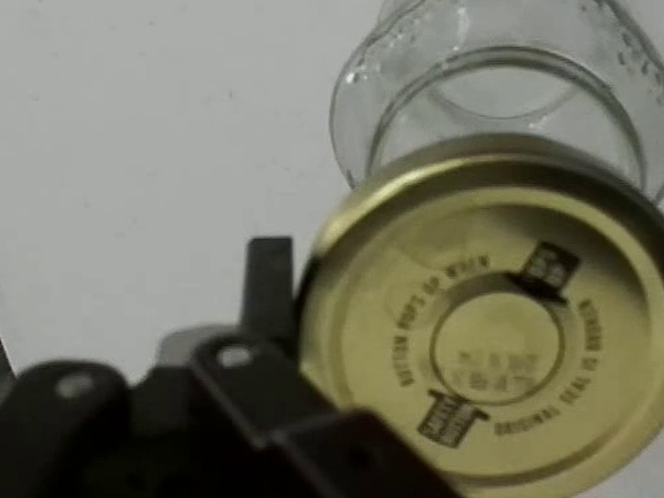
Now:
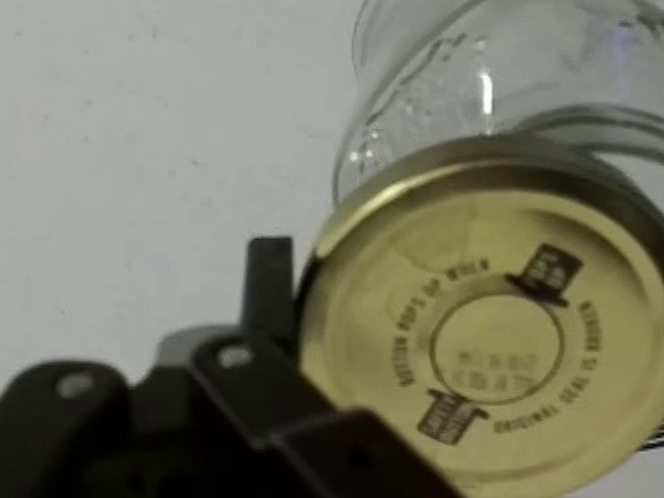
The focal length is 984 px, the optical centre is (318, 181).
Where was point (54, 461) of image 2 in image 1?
on the gripper
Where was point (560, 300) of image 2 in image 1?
moved
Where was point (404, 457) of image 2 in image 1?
on the gripper
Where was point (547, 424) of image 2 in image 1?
moved
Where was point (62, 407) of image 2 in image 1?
on the gripper
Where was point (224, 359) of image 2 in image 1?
on the gripper
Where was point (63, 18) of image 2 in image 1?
out of view
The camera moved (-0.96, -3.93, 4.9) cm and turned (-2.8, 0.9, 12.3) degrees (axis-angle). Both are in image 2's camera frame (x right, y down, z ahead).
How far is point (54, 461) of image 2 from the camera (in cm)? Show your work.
Match in image 1: it moves with the camera, so can't triangulate
Depth by eye ≈ 10.0 cm
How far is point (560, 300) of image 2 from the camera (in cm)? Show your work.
Match in image 1: it moved, so can't triangulate
Depth by eye ≈ 16.0 cm
